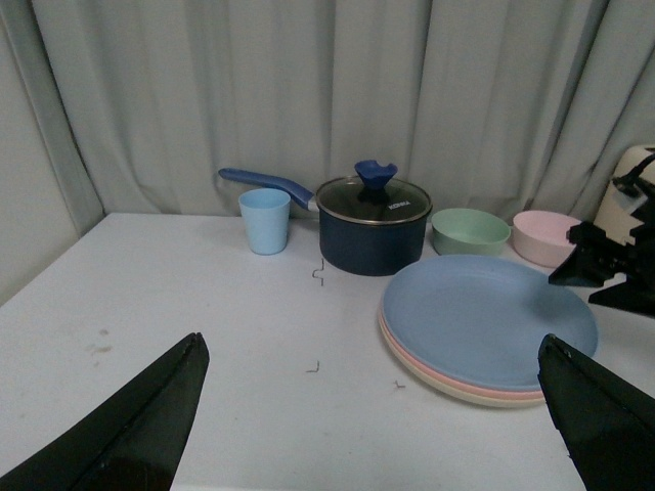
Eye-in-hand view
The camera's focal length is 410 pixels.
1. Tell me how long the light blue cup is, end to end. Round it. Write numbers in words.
ten centimetres
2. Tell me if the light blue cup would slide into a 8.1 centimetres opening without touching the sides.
yes
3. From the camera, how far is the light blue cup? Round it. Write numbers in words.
fifty-nine centimetres
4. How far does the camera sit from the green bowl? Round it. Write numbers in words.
sixty-eight centimetres
